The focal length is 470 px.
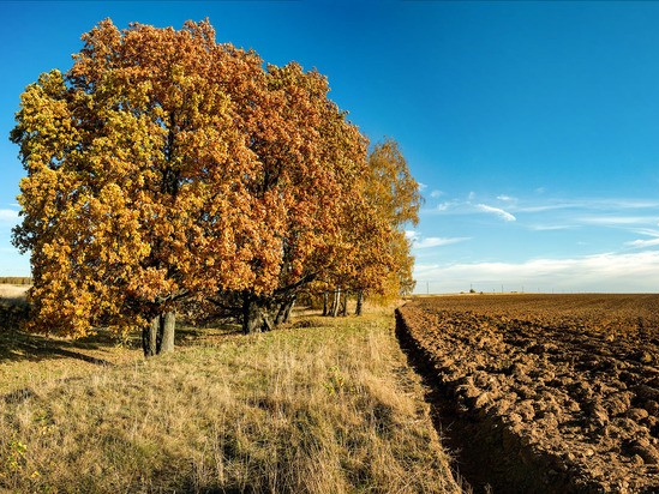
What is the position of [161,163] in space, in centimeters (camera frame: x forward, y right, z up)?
(1779, -627, 312)

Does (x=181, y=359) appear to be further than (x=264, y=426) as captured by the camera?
Yes

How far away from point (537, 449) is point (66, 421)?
26.7 feet

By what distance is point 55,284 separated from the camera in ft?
48.5

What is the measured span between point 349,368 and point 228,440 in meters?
5.13

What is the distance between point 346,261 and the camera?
24.7 meters

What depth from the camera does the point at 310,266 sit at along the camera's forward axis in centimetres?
2578

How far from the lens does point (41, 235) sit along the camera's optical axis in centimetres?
1595

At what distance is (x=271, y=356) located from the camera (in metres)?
13.6

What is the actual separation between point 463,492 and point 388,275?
944 inches

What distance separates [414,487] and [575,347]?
12565 mm

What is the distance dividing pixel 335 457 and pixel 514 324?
931 inches

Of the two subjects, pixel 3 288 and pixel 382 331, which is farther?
pixel 3 288

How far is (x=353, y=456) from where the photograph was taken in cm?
711

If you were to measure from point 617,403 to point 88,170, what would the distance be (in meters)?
17.1

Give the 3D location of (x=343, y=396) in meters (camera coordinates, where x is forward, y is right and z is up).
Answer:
(9.72, 0.30, -3.10)

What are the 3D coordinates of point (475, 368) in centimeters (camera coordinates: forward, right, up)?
(1299, 410, -341)

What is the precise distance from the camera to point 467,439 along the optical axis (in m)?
8.12

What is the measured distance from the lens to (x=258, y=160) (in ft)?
73.9

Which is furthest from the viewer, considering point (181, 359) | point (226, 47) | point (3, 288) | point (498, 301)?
point (498, 301)

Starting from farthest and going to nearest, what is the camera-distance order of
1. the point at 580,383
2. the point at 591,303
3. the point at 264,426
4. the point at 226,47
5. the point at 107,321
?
the point at 591,303 → the point at 226,47 → the point at 107,321 → the point at 580,383 → the point at 264,426

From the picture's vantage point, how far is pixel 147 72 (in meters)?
17.1
